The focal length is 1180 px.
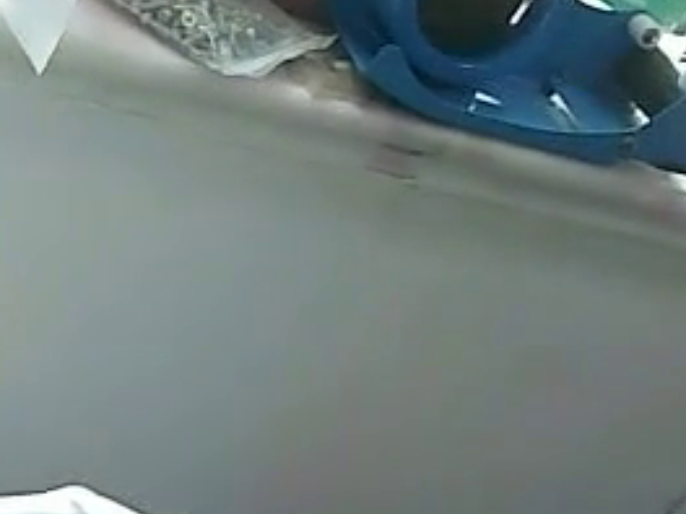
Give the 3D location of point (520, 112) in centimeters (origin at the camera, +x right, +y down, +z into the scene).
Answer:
(7.2, -5.8, 50.7)

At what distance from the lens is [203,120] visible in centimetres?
46.3

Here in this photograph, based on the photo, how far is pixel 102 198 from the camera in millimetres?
477

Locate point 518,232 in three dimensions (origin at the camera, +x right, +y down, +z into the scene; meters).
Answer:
(0.076, -0.010, 0.538)

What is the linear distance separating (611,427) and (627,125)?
0.562ft

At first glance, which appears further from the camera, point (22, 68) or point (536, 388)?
point (536, 388)

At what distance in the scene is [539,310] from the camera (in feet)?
1.86

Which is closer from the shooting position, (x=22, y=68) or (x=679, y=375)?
(x=22, y=68)

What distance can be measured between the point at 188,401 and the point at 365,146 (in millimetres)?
152

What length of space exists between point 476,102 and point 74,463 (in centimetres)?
24.9

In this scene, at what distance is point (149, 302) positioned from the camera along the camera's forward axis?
1.681ft

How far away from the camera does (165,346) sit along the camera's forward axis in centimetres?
52.7

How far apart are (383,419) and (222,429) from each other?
3.18 inches

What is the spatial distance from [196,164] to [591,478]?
11.78 inches

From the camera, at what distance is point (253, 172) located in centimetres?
48.7

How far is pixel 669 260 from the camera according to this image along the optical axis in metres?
0.57

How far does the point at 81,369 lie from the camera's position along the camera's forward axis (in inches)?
20.63

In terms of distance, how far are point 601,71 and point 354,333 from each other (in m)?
0.16

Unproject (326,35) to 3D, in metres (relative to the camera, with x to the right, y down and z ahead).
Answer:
(-0.008, -0.090, 0.496)

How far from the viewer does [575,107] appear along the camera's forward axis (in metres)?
0.53

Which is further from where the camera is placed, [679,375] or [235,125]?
[679,375]
